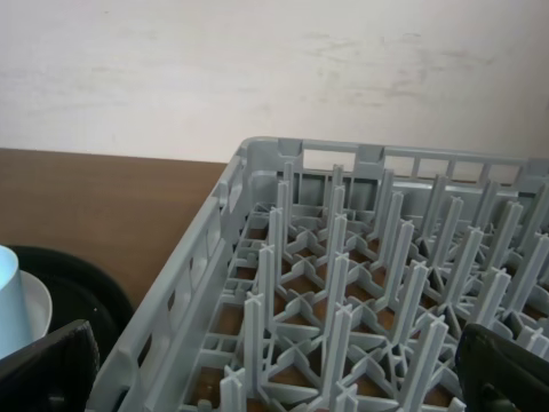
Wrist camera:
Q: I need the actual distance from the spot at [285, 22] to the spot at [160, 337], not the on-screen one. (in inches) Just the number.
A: 18.1
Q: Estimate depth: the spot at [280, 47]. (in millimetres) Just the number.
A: 536
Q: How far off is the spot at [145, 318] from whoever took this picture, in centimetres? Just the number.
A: 19.5
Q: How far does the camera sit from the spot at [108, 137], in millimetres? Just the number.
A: 635
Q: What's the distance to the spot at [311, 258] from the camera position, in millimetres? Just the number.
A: 380
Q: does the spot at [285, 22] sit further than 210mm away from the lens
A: Yes.
